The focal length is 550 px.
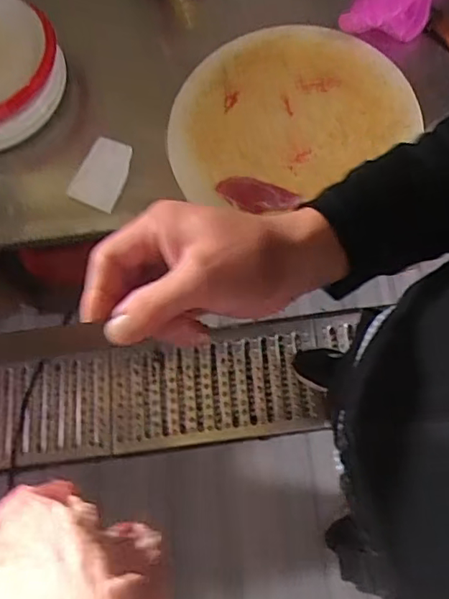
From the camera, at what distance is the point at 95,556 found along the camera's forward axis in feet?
1.025

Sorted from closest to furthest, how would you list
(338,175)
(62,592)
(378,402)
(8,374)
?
1. (62,592)
2. (378,402)
3. (338,175)
4. (8,374)

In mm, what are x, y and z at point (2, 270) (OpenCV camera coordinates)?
(-486, -69, 1269)

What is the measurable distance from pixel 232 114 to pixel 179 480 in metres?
0.990

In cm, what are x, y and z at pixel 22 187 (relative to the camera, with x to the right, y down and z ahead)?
(-33.6, -19.0, 94.4)

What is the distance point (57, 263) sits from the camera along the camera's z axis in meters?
1.249

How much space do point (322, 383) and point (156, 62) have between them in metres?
0.873

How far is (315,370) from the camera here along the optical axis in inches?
56.63

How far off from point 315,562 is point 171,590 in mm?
347

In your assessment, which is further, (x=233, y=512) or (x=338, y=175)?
(x=233, y=512)

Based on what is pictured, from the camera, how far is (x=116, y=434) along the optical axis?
59.87 inches

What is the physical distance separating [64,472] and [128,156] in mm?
966

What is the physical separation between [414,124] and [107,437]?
111.9 cm

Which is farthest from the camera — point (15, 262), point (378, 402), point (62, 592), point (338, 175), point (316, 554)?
point (316, 554)

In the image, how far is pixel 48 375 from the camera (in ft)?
5.169

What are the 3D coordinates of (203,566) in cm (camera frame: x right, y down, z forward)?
(-4.5, 63.7, 142.1)

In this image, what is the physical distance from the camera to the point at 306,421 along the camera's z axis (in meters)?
1.450

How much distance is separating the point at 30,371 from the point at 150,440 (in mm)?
384

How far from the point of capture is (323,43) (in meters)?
0.832

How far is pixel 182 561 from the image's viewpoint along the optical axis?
142.5cm

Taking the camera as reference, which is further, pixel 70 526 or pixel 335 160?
pixel 335 160

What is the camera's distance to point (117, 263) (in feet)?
1.108
